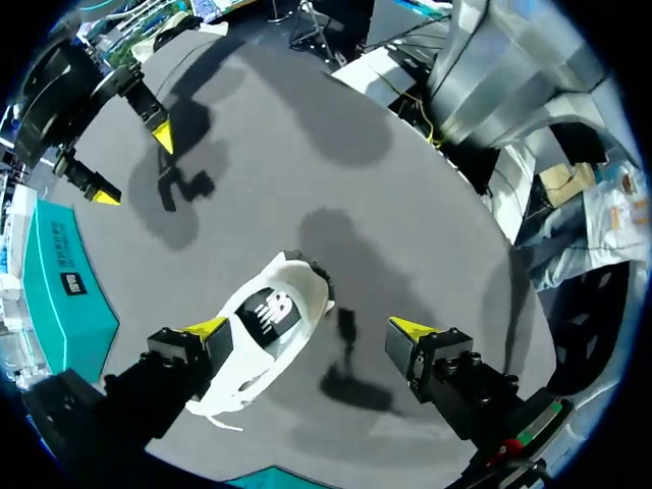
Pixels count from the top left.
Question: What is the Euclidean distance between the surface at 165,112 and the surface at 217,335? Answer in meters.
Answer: Roughly 0.189 metres.

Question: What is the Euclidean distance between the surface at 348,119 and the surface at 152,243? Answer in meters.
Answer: Roughly 0.369 metres.

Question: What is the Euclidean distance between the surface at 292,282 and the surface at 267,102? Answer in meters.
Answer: Roughly 0.301 metres.

